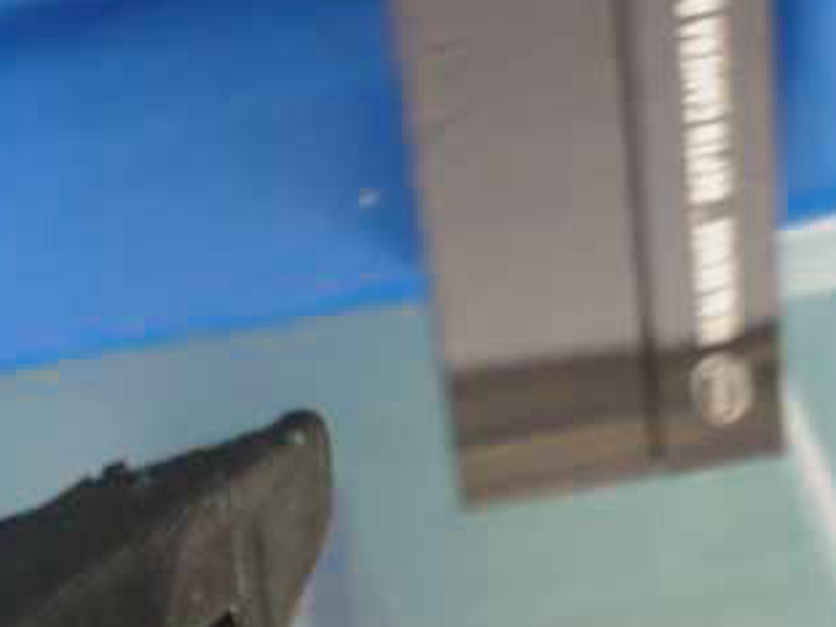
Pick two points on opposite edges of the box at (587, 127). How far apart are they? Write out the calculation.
Real size ≈ 5.1 cm
Endpoints: (404, 131), (771, 124)
Size in pixels = √((771 − 404)² + (131 − 124)²) = 367 px
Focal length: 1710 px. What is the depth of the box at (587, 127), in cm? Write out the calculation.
Depth = focal length × real size / size in pixels = 1710 × 5.1 / 367 = 23.8 cm
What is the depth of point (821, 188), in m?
0.34
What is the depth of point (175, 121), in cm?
31.6
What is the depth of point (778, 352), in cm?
25.8
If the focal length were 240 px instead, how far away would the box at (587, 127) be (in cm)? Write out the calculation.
Depth = focal length × real size / size in pixels = 240 × 5.1 / 367 = 3.3 cm
